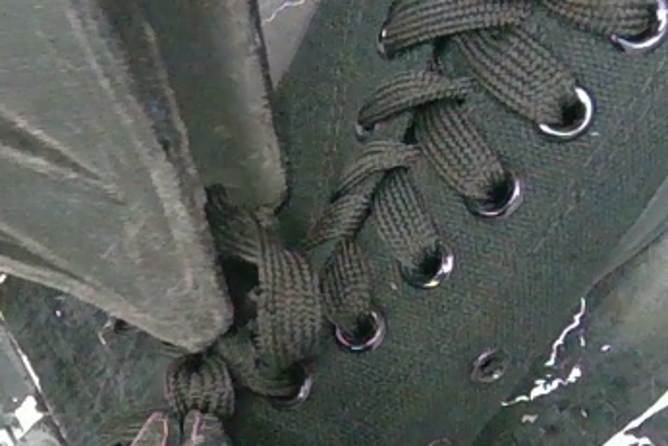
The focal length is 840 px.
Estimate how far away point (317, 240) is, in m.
0.154
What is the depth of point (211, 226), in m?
0.152
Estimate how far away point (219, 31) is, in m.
0.139
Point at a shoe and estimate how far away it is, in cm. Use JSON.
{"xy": [562, 20], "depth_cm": 13.3}
